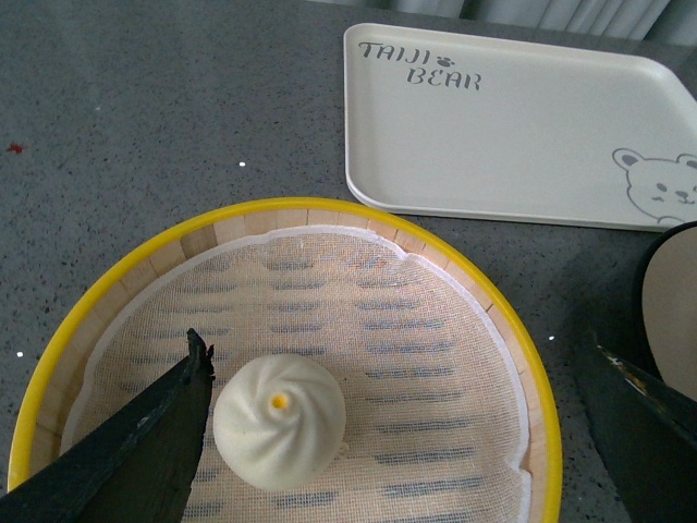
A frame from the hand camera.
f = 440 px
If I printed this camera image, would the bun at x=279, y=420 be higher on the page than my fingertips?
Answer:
no
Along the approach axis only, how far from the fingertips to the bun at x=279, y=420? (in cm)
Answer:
4.2 centimeters
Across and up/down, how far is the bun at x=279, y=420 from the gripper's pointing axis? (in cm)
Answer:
3.6 centimeters left and 6.9 centimeters down
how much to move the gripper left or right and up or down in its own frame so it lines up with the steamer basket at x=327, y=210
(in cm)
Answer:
2.0 centimeters left and 2.4 centimeters down
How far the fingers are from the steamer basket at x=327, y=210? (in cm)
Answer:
15.2 centimeters
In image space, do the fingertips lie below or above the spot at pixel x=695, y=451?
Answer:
above
